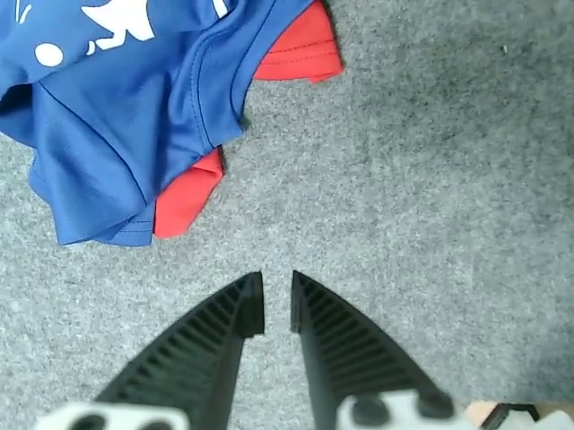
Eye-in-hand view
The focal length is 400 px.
distance from camera to the spot at 46,133 (mm)	196
the spot at 81,249 observed depth (mm)	286
dist the spot at 177,339 to the spot at 46,133 (mm)	150
